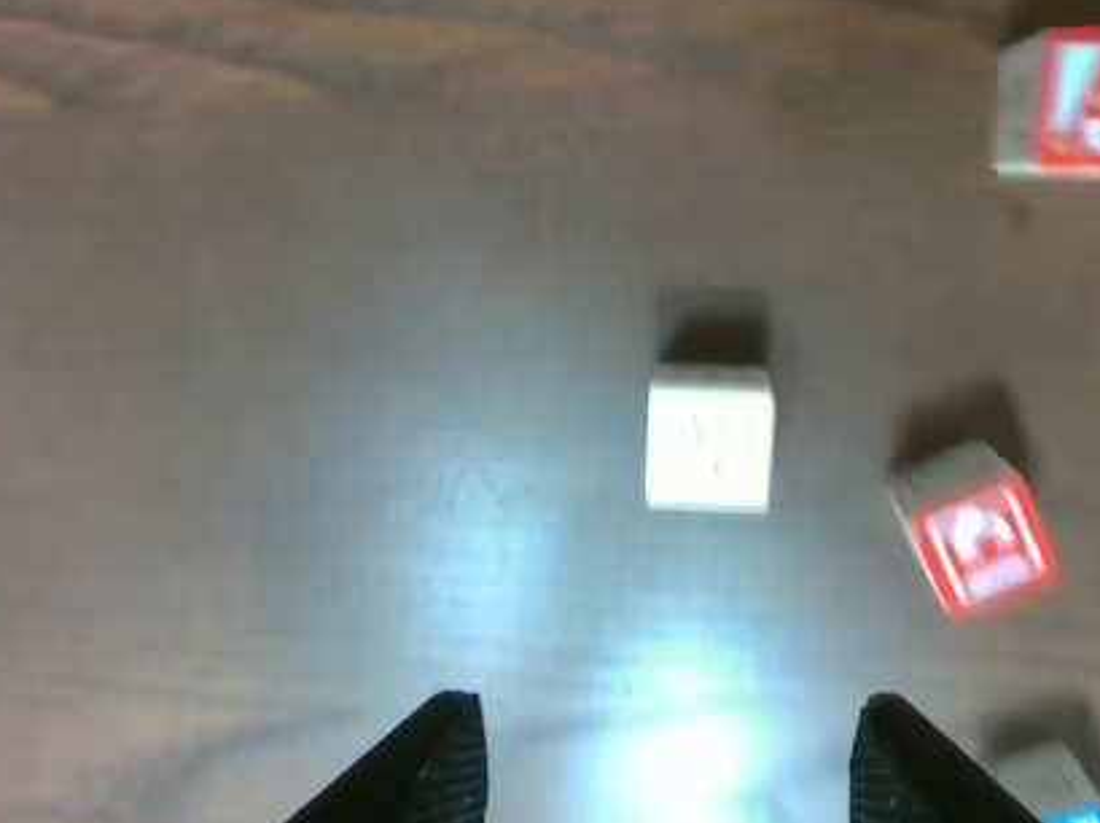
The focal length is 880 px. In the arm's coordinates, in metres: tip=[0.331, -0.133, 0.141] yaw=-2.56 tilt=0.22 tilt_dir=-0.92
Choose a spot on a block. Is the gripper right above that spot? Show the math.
Block: at (711, 402)
Where the gripper would land: (664, 444)
Gap right in the image ≈ 0.011 m
Gap up in the image ≈ 0.011 m
Image right, in the arm's axes = (cos(yaw), sin(yaw)) = (cos(-2.56), sin(-2.56)) = (-0.836, -0.549)
Image up, in the arm's axes = (-sin(yaw), cos(yaw)) = (0.549, -0.836)
Move = gap right × image right + gap up × image up = 0.011 × (-0.836, -0.549) + 0.011 × (0.549, -0.836) = (-0.003, -0.015) m
Target = tip + move = (0.331, -0.133) + (-0.003, -0.015) = (0.328, -0.148) m
Distance to move = √((-0.003)² + (-0.015)²) = 0.015 m
Lined up (within 0.02 m)? 0.015 < 0.02, so yes
